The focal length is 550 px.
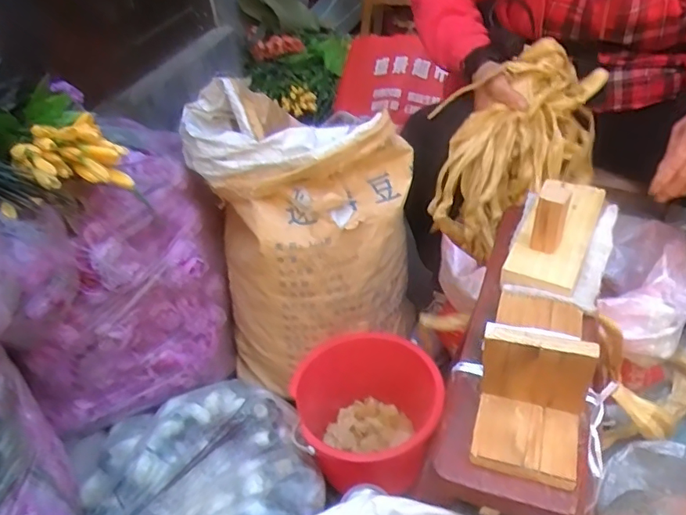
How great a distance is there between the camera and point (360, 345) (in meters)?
0.902

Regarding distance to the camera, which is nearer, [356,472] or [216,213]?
[356,472]

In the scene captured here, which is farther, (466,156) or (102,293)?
(466,156)

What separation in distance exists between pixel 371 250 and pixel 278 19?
4.070ft

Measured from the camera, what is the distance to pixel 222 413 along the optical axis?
83.3cm

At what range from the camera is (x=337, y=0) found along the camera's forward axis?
2362 mm

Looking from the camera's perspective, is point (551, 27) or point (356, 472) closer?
point (356, 472)

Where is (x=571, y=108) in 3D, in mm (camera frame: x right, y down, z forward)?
(364, -237, 876)

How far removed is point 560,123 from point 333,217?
0.404 metres

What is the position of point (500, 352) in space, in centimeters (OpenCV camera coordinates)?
(12.8, 7.7, 45.0)

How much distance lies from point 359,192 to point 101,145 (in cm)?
36.1

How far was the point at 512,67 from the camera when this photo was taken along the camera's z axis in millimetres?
849

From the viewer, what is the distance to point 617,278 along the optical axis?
919 mm

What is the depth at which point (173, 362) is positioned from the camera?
830 mm

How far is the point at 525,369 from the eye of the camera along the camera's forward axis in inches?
17.63

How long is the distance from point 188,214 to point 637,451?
0.744 metres

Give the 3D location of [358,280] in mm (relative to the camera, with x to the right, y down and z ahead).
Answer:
(24, 35, 845)

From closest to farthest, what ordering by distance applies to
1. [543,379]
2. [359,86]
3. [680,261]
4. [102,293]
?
[543,379]
[102,293]
[680,261]
[359,86]

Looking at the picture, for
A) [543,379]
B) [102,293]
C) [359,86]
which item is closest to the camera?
[543,379]

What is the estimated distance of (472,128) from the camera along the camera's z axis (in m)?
0.844

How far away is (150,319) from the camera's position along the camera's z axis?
2.617 feet

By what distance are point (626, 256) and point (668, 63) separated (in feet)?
1.070

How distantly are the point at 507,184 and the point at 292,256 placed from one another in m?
0.362
